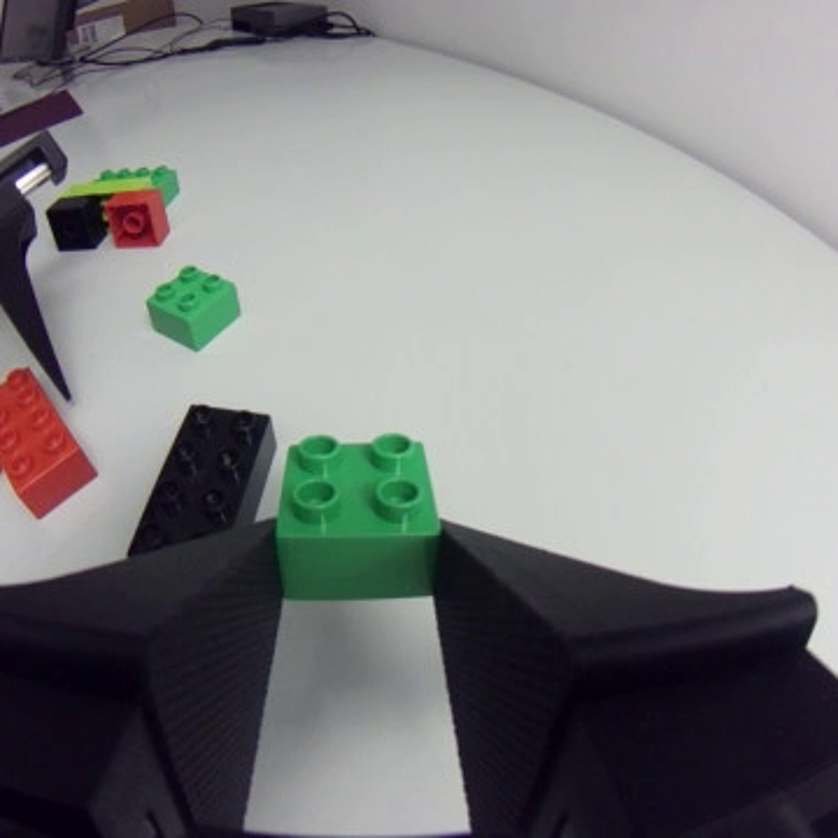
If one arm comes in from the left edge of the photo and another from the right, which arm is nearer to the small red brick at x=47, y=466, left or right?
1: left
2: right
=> 1
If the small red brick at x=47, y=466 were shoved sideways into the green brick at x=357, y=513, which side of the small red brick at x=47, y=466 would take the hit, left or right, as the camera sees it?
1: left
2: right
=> 2
